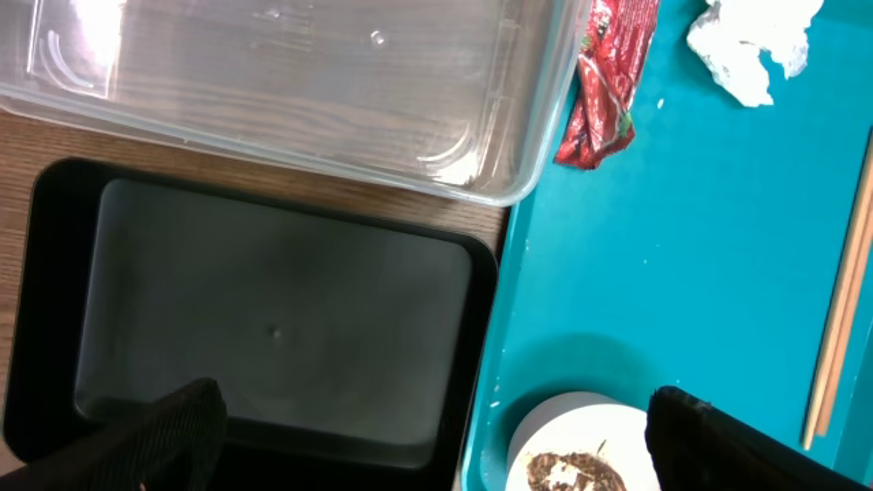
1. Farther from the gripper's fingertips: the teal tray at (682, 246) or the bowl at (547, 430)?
teal tray
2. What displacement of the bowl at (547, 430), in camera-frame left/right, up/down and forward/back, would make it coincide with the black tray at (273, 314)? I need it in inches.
7.3 left, 2.9 up and 0.6 forward
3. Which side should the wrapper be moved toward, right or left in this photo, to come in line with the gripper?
left
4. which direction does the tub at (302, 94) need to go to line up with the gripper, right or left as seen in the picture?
right
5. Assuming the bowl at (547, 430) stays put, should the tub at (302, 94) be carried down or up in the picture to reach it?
down
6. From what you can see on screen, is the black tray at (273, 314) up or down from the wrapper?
down
